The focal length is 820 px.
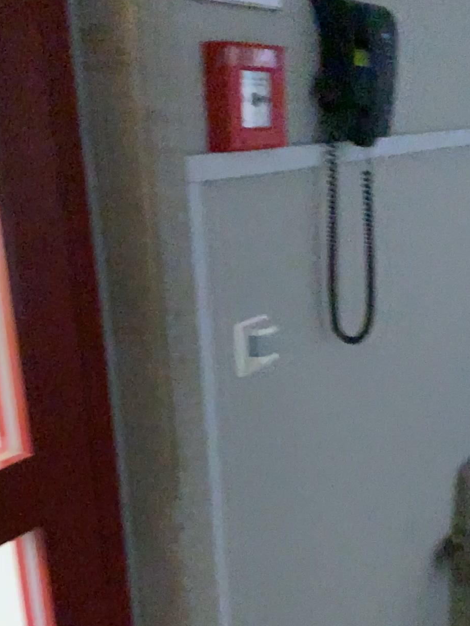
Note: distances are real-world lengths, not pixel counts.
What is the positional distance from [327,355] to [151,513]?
0.52 metres

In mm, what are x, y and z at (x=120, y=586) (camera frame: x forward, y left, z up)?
(1119, 158, -376)

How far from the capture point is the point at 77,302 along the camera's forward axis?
1003 millimetres

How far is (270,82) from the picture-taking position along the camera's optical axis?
3.75 ft

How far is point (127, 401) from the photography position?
1063mm

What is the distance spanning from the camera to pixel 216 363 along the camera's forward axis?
119 cm

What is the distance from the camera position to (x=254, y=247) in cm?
124

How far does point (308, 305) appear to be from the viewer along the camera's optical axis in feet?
4.61

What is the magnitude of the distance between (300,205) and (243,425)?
0.37 metres

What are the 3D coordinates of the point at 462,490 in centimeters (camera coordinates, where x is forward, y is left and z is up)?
(210, -60, -46)

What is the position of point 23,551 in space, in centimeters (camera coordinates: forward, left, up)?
(102, 26, -30)

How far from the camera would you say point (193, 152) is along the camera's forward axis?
1.07 meters

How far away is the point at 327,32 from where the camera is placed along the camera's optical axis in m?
1.26

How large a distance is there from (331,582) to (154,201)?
0.91 meters

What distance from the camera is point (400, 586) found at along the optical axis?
187 cm
